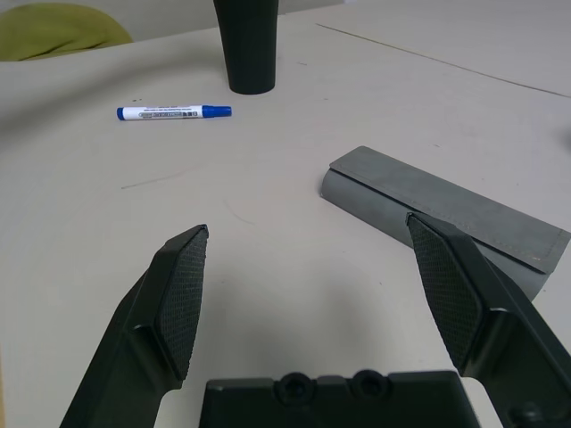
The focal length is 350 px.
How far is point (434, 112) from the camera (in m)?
0.385
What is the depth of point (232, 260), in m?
0.231
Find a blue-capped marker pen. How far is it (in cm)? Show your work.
Position in the image: (175, 111)
Opposite edges: (117, 114), (231, 111)
Span in pixels = √((231 - 117)² + (114 - 111)²) = 114 px
Real span ≈ 11.9 cm
Depth = focal length × real span / span in pixels = 350 × 11.9 / 114 = 36.5 cm
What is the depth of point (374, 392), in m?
0.063
